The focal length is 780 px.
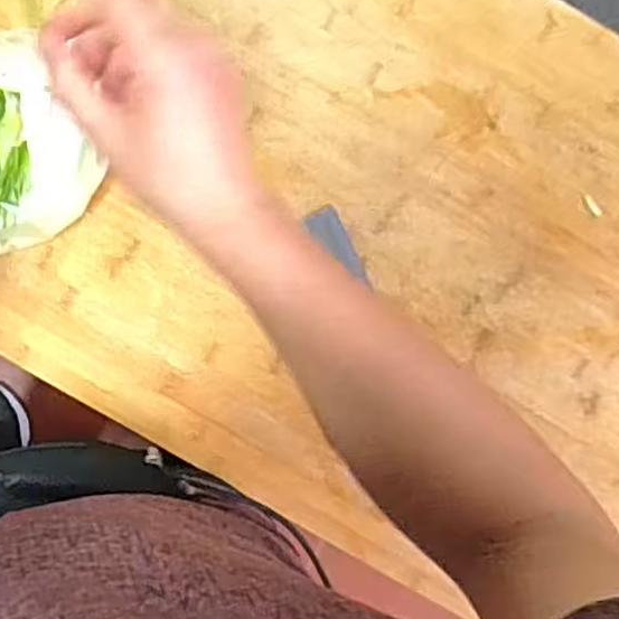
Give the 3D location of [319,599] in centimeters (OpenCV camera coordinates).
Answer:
(0.3, 13.9, 37.4)

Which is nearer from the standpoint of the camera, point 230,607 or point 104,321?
point 230,607

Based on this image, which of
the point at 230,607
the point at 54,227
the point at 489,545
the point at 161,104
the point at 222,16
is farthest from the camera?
the point at 222,16

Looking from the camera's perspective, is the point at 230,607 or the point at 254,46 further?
the point at 254,46

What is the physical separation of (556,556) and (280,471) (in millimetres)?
327

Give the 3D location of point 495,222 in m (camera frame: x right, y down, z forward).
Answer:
(0.158, -0.076, 0.762)

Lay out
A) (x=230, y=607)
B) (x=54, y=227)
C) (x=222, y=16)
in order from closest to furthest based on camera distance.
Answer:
(x=230, y=607)
(x=54, y=227)
(x=222, y=16)

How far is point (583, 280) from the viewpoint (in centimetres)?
78.3

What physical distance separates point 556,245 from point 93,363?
0.433m

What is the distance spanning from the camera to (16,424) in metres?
1.372

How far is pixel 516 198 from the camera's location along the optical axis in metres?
0.767

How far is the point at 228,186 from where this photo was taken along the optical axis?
40.9cm

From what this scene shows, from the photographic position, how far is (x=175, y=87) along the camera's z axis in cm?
39.2

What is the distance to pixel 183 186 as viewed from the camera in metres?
0.407

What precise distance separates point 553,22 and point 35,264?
513 millimetres

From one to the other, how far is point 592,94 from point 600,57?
32mm

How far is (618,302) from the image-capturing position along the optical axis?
78.6cm

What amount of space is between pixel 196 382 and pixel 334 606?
355 mm

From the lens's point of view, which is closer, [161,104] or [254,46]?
[161,104]

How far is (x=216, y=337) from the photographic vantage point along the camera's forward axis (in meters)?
0.706

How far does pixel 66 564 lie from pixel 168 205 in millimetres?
197

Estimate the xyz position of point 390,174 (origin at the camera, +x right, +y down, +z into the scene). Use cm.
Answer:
(6.4, -11.8, 73.4)

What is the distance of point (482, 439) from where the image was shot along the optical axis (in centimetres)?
43.6
